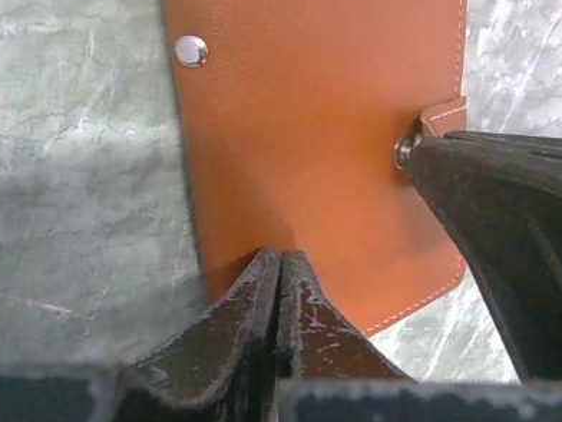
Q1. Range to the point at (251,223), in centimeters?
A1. 15.5 centimeters

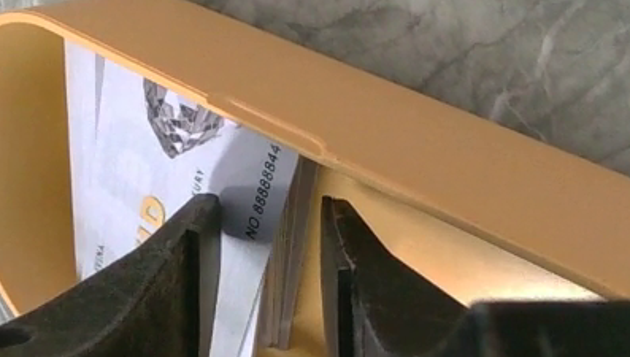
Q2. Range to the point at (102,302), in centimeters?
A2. 9.2 centimeters

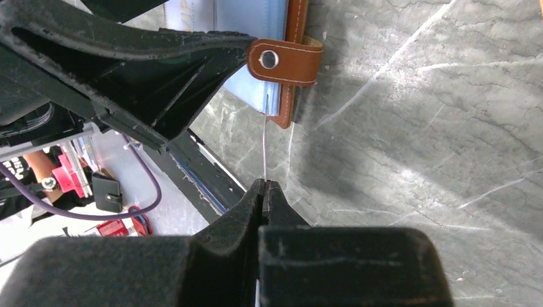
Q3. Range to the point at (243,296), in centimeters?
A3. 6.6 centimeters

